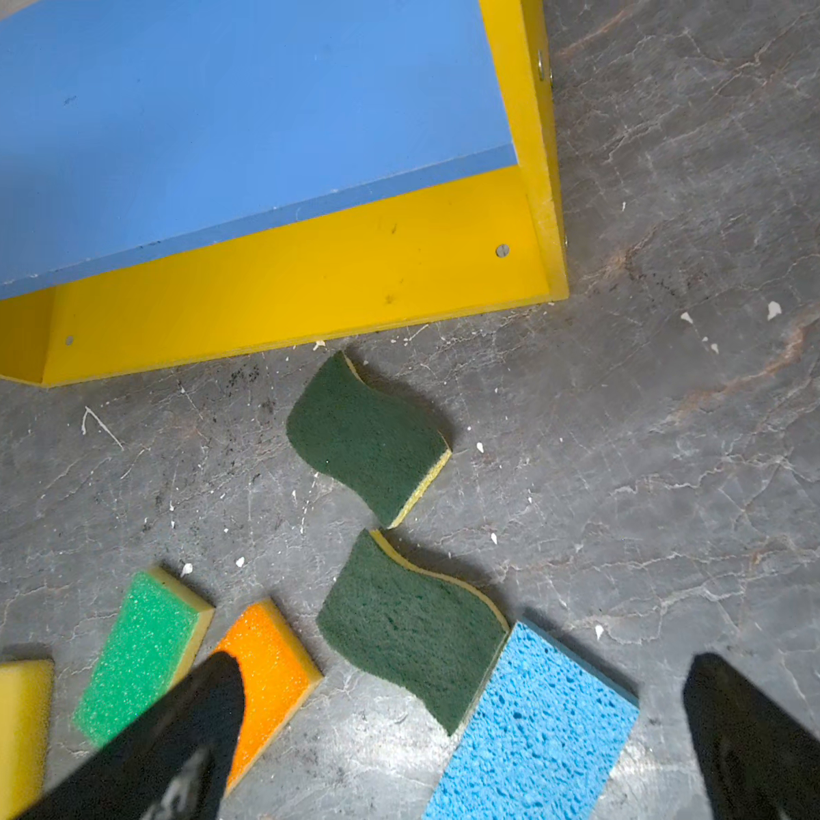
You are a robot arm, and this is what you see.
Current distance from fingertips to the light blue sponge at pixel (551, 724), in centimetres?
20.3 cm.
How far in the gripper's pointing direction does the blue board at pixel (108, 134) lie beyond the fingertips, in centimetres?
24.1 cm.
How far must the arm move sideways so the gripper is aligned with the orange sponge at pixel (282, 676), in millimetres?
Left by 117 mm.
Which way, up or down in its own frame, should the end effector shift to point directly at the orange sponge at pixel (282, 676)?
Down.
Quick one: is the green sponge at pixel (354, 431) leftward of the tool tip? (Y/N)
Y.
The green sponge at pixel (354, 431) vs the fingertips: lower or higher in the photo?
Higher.
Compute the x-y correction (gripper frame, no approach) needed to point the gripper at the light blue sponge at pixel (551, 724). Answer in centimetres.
Right by 5.0 cm / down by 17.3 cm.
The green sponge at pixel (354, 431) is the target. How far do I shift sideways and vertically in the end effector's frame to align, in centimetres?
Left by 7.2 cm / down by 6.7 cm.
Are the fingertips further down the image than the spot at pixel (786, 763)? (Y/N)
N.
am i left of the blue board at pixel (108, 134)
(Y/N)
N.
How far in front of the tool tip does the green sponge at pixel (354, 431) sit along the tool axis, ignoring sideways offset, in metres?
0.215 m.
